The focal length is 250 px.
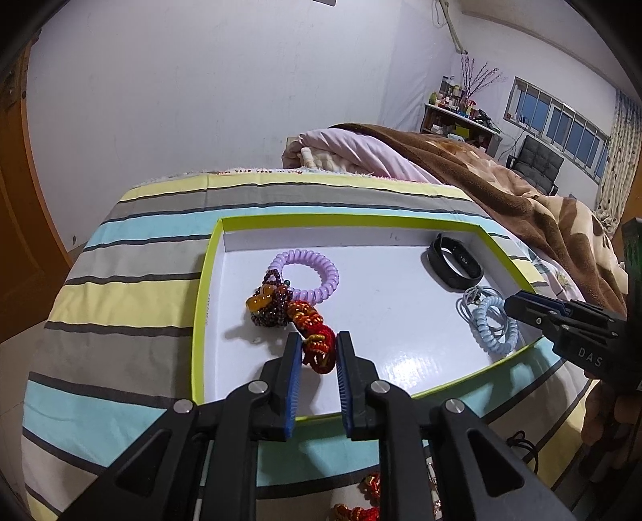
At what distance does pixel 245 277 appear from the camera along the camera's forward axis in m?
0.183

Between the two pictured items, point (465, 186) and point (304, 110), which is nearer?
point (465, 186)

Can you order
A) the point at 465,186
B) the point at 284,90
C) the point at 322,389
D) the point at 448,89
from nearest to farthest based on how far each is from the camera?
the point at 322,389 < the point at 465,186 < the point at 284,90 < the point at 448,89

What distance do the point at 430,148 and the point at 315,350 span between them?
2.391 ft

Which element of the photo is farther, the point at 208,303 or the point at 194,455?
the point at 208,303

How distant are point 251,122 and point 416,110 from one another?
157.4 centimetres

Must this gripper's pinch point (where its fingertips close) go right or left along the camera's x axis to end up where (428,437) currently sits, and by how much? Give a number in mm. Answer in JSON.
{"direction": "right", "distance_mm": 35}

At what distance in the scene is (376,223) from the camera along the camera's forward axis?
0.218 meters

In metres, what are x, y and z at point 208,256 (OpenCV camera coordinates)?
(-0.071, -0.013, 0.152)

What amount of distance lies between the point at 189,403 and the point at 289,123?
1416mm

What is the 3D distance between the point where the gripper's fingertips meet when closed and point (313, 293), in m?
0.045

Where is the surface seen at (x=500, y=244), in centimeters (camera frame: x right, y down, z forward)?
(26.1, -4.5, 27.9)

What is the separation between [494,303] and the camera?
178 millimetres

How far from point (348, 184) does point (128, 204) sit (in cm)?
30.6

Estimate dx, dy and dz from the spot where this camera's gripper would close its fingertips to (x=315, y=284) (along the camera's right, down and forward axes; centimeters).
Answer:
(-0.1, -2.8, 5.2)

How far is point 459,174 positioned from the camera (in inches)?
21.56

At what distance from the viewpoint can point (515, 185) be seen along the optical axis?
29.55 inches

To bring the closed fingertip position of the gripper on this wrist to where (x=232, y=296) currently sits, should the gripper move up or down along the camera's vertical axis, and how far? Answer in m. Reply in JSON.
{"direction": "up", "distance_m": 0.020}

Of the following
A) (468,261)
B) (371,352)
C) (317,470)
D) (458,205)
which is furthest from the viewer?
(458,205)

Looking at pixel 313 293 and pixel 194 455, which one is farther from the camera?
pixel 313 293

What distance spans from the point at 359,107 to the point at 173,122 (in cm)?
117.7

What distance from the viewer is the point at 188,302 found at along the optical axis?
160 millimetres

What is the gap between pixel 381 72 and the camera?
124.0 cm

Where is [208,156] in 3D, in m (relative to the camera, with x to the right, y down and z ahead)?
(-0.525, -0.575, 1.008)

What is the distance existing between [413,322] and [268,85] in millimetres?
1275

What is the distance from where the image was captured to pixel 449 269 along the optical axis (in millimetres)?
200

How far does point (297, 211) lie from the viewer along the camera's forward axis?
0.260 m
